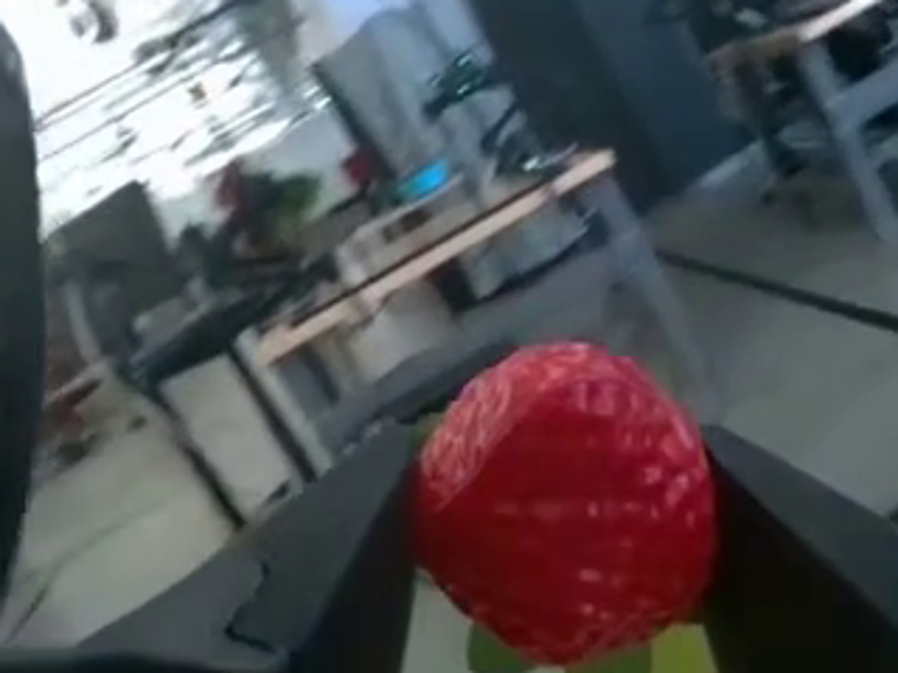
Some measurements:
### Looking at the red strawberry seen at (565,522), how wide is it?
31mm

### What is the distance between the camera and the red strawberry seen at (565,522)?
87mm

